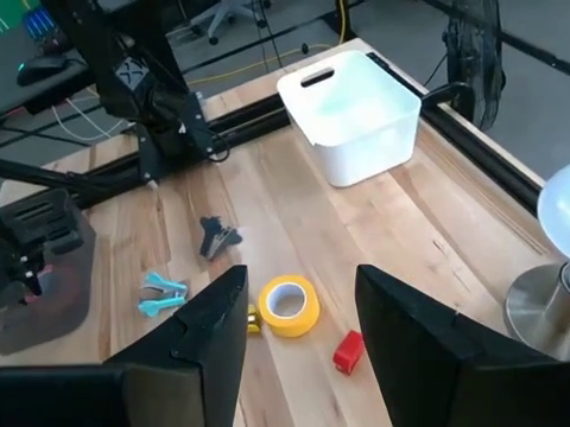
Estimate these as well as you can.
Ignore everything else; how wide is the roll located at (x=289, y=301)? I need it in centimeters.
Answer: 5.8
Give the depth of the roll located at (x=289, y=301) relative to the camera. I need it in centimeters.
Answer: 41.4
